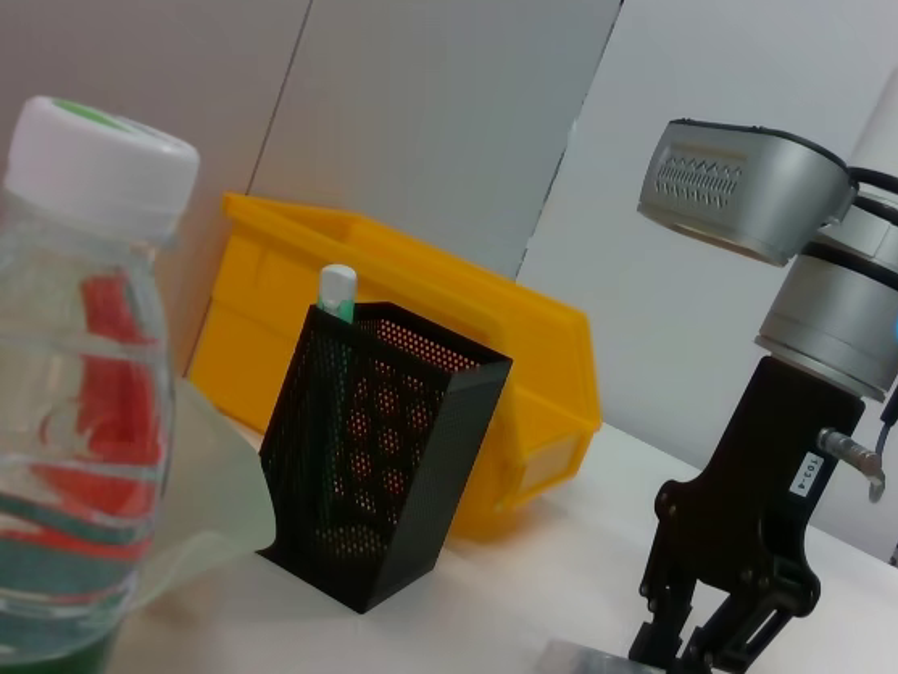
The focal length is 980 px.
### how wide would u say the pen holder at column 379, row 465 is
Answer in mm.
94 millimetres

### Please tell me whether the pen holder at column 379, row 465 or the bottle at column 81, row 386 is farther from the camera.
the pen holder

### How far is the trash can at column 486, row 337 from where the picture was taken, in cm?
48.3 centimetres

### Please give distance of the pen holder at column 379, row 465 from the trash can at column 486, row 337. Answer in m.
0.104 metres

